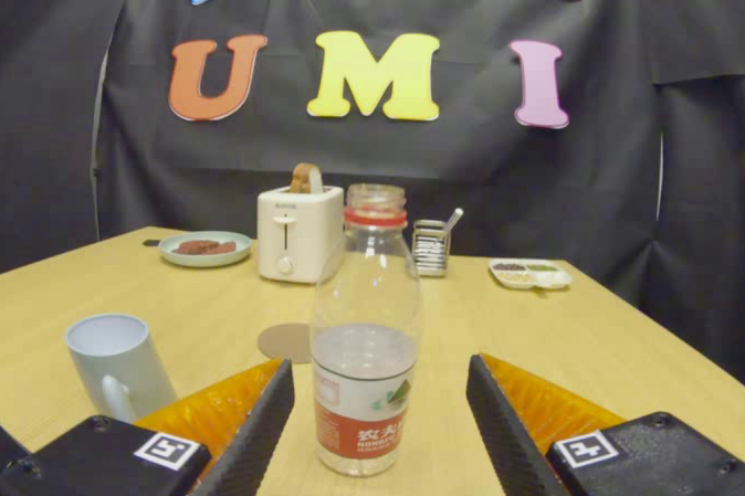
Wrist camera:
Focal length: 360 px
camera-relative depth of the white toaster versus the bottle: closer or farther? Farther
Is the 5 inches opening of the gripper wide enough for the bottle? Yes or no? Yes
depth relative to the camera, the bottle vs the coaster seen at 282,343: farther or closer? Closer
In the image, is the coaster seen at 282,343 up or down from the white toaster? Down
